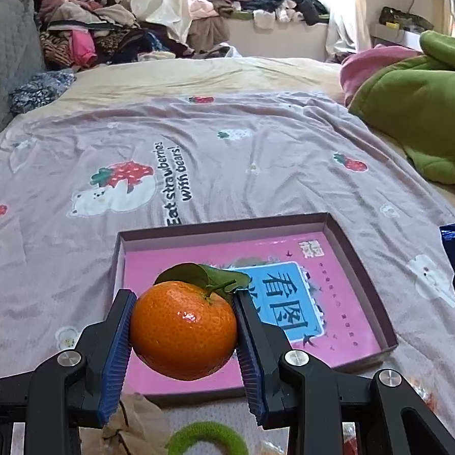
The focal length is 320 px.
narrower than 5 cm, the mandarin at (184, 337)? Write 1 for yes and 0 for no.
1
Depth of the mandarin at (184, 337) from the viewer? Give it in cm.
Approx. 9.3 cm.
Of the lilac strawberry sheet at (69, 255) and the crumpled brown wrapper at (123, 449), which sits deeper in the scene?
The lilac strawberry sheet.
